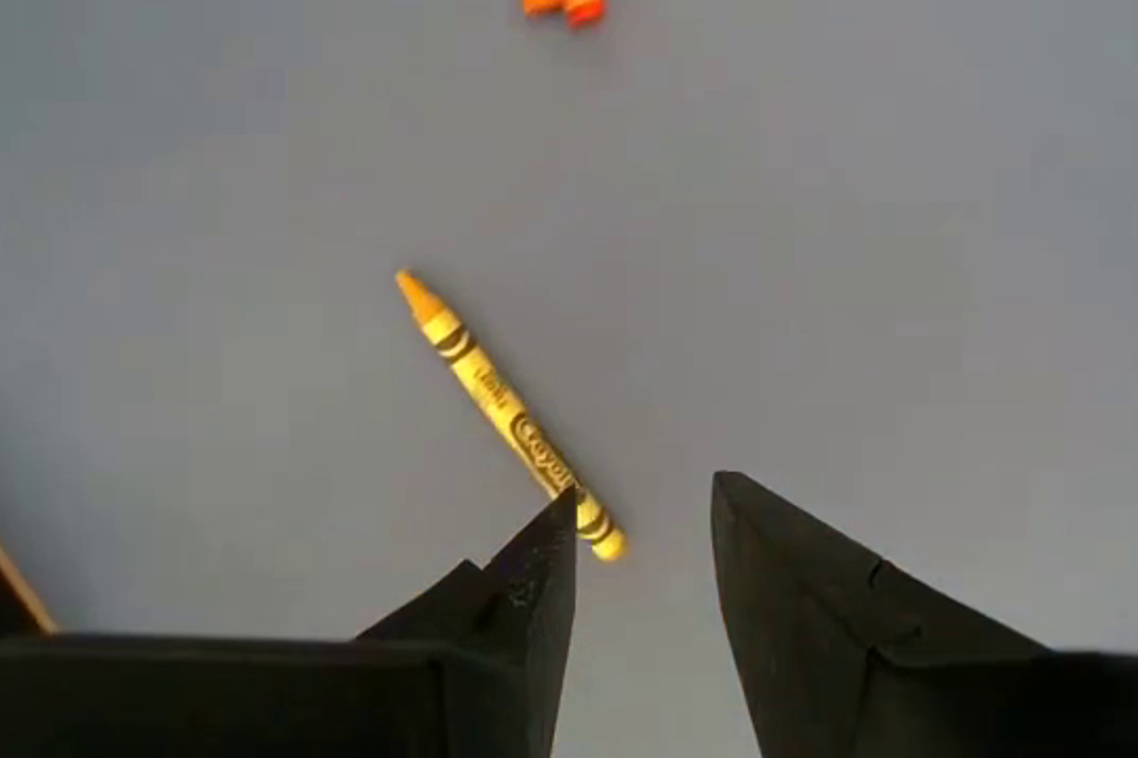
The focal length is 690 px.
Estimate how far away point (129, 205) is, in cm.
16.6
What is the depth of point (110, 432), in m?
0.184
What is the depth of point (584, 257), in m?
0.171
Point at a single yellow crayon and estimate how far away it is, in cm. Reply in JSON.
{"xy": [506, 413], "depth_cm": 17.7}
